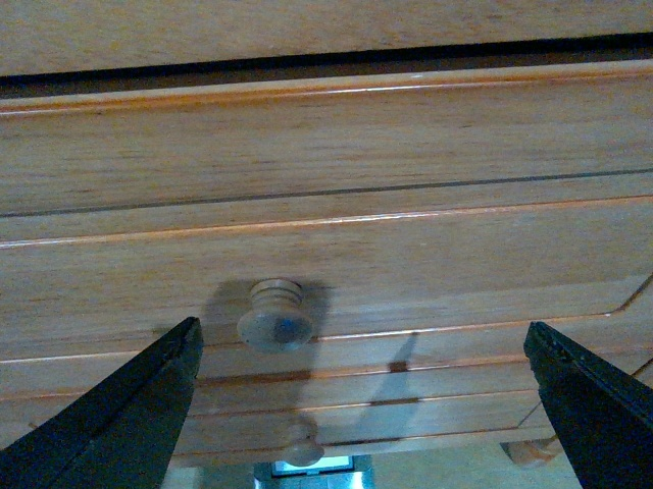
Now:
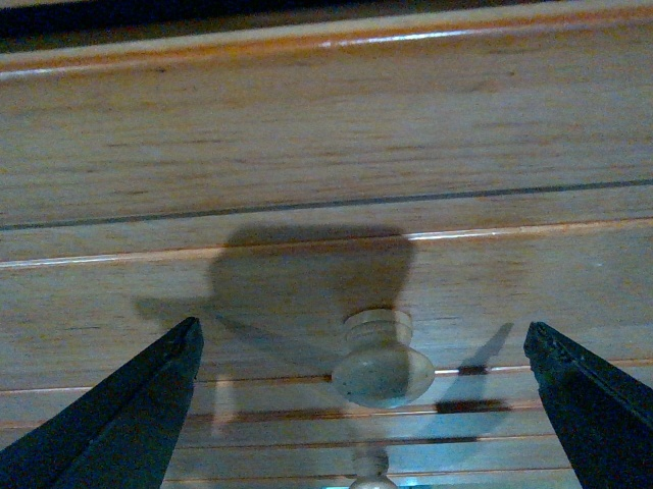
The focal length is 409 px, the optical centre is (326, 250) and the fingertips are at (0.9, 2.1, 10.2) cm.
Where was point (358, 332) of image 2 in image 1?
[260, 295]
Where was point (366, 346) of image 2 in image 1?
[261, 305]
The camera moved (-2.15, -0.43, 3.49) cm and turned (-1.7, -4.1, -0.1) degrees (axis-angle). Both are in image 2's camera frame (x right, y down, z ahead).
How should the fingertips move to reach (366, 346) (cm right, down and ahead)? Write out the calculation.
In image 1: (261, 305)
Lens distortion: small
With the camera's turn undone = (261, 305) rotated by (1.7, 4.1, 0.1) degrees = (291, 292)
Shift in x = 291 - 366 = -75 px
Pixels from centre = 291 - 326 = -35 px
Depth = (focal length * move right - pixels from centre * move ahead) / shift = (409 * (-2.15) - (-35) * 3.49) / (-75) = (-879.35 - (-122.15)) / (-75) = -757.2 / (-75) = 10.1 cm
Right of the camera = (x - centre x) * depth / focal length = (366 - 326) * 10.1 / 409 = 1.0 cm
Down from the camera = (y - centre y) * depth / focal length = (346 - 250) * 10.1 / 409 = 2.4 cm
Offset = (right, down, depth) - fingertips = (1.0, 2.4, 10.1) - (0.9, 2.1, 10.2) = (0.1, 0.3, -0.1) cm
Between the fingers? yes
